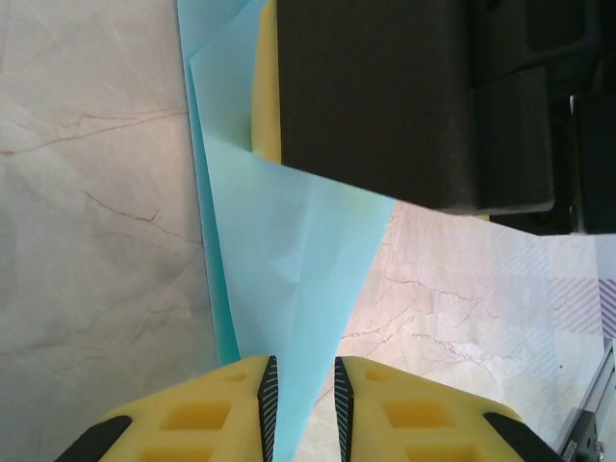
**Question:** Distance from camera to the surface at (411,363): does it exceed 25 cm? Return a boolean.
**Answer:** False

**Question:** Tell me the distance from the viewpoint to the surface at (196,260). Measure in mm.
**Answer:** 101

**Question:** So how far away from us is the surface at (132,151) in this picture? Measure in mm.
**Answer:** 90

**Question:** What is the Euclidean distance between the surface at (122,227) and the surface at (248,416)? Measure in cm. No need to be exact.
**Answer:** 5

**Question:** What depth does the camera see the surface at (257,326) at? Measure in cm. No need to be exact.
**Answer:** 11

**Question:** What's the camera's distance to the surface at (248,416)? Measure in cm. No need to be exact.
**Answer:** 6

